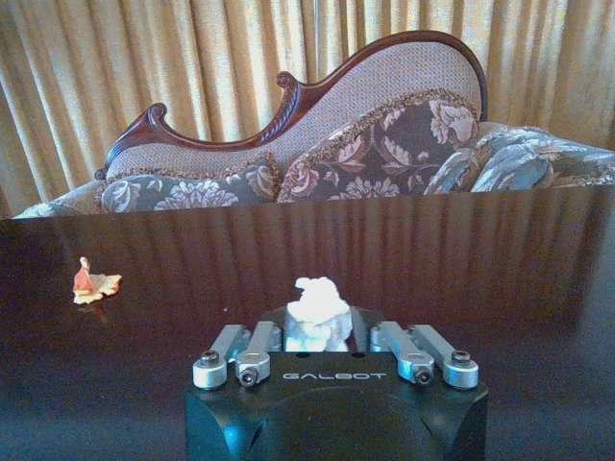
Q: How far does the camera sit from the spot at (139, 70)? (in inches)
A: approx. 78 in
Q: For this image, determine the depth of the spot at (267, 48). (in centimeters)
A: approx. 192 cm
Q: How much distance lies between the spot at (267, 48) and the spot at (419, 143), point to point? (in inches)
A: approx. 42 in
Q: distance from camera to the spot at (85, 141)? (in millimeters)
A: approx. 2162 mm
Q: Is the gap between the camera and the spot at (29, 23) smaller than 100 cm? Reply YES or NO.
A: NO
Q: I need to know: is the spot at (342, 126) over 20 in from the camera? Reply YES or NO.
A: YES
